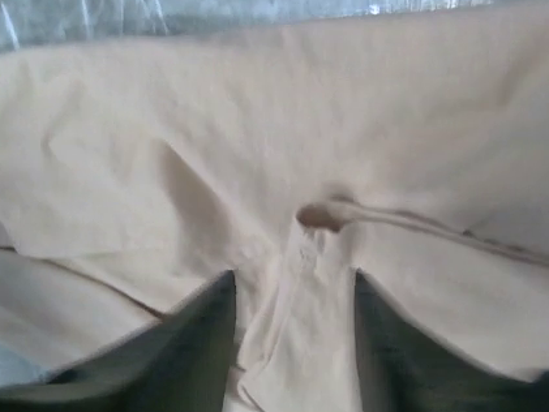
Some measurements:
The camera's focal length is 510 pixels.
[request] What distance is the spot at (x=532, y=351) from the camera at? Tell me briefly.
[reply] The depth at the spot at (x=532, y=351) is 6.9 inches.
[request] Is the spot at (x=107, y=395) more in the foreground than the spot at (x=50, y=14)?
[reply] yes
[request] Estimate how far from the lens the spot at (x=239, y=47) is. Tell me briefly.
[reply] The spot at (x=239, y=47) sits 7.6 inches from the camera.
